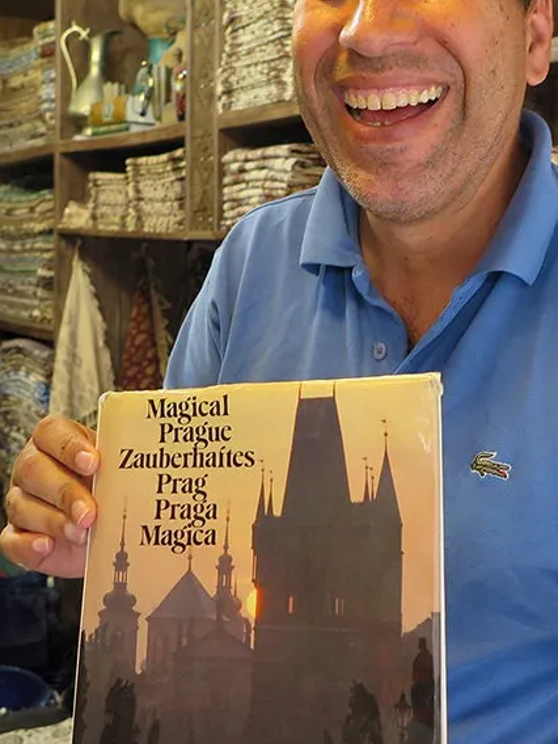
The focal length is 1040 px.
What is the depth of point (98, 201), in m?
2.977
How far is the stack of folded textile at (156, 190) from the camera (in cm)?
266.4
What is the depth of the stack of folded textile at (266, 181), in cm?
216.6
